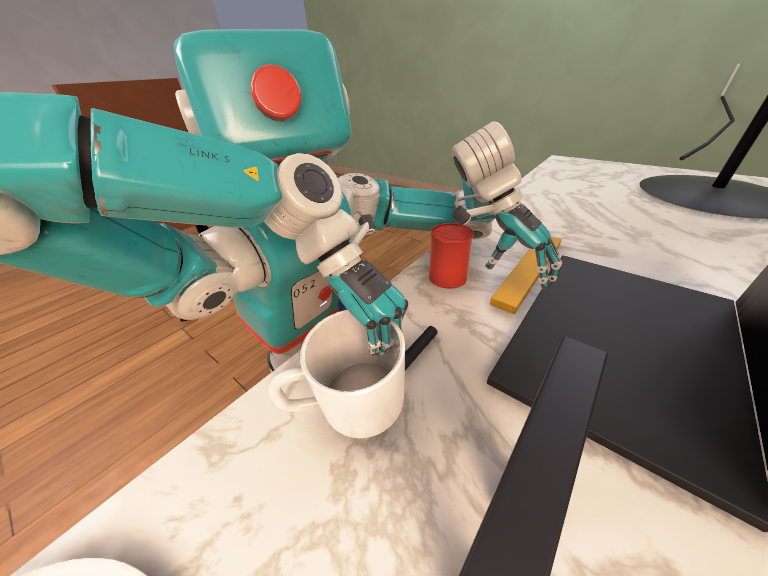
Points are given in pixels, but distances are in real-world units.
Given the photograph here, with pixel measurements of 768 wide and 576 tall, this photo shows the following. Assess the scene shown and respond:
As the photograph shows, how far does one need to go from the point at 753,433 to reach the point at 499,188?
0.344m

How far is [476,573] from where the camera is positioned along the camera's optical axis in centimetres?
11.6

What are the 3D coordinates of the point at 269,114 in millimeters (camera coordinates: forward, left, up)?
(271, 105, 159)

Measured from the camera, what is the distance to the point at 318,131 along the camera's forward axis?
0.299m

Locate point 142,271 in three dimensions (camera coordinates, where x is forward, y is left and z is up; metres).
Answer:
(0.264, 0.215, 0.015)

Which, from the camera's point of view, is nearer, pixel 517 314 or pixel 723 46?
pixel 517 314

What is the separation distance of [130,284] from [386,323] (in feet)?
0.800

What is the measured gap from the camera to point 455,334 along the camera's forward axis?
42.0cm

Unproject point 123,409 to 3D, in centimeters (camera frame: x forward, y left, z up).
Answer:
(119.2, 104.9, -48.9)

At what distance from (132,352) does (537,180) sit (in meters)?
1.897

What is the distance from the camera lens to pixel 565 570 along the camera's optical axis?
22.2 centimetres

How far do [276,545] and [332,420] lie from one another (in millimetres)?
102

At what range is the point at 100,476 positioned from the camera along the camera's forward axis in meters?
0.993

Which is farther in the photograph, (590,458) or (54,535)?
(54,535)

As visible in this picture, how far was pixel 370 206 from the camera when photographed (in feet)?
1.716

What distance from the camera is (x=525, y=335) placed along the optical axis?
1.296 feet

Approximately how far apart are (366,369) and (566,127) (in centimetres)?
254.3

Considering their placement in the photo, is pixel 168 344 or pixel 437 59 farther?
pixel 437 59

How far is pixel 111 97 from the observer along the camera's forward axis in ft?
5.161

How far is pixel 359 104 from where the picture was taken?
3095 millimetres

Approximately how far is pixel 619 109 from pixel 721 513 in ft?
8.069

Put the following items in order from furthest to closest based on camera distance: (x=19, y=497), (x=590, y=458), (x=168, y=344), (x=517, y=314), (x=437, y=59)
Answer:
(x=437, y=59) > (x=168, y=344) > (x=19, y=497) > (x=517, y=314) > (x=590, y=458)

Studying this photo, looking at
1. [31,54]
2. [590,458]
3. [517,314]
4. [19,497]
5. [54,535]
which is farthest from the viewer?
[31,54]
